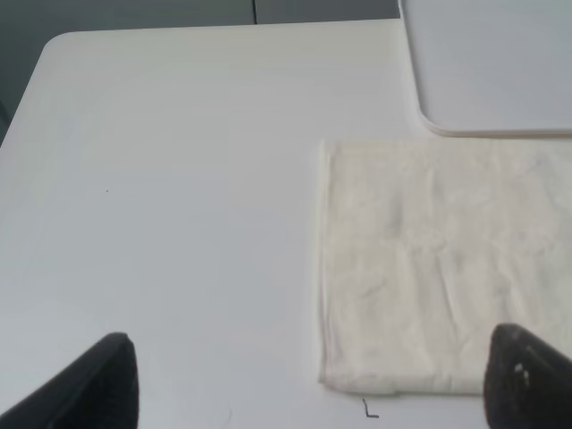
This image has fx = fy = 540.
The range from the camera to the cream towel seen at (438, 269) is forty centimetres.
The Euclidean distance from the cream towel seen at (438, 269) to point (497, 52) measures twenty-nine centimetres.
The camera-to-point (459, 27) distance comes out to sixty-one centimetres.
